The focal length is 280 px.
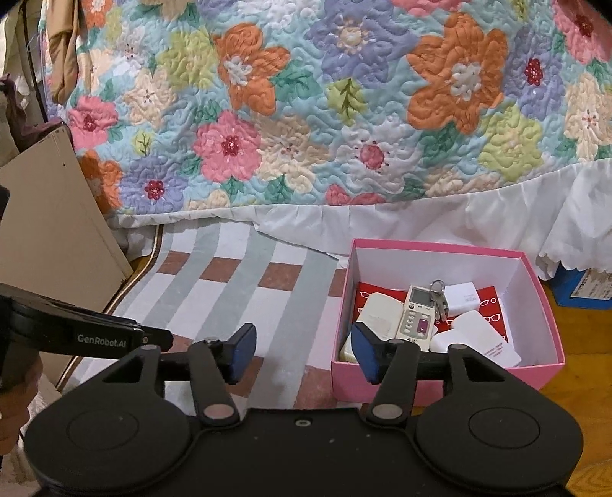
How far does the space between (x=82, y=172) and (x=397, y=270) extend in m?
0.639

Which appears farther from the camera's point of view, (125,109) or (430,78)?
(125,109)

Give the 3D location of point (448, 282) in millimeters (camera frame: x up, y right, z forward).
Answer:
(-29, 240, 424)

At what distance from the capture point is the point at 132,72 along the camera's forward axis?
430mm

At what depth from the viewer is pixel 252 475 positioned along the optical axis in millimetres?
40

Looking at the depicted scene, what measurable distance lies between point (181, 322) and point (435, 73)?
1.817ft

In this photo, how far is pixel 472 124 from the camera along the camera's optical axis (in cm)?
31.3

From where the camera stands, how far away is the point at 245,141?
20.42 inches

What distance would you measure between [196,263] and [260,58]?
436 mm

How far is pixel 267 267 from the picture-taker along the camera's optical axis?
0.562m

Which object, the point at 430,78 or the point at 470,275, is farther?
the point at 470,275

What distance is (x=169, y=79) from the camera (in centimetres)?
43.6

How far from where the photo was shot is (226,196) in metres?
0.566

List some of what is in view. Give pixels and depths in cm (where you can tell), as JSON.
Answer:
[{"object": "remote control", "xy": [416, 317], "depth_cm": 38.6}, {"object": "wooden floor", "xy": [574, 382]}, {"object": "pink box", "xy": [451, 250], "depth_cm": 38.6}, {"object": "red card", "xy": [489, 301], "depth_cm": 38.9}, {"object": "cream case", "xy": [377, 312], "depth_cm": 37.9}]

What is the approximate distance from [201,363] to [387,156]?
15.05 inches

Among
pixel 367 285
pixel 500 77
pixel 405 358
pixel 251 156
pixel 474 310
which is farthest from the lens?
pixel 251 156

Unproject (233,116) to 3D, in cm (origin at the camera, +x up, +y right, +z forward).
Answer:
(28.9, -13.4, 48.9)

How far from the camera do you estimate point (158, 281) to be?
57.6cm
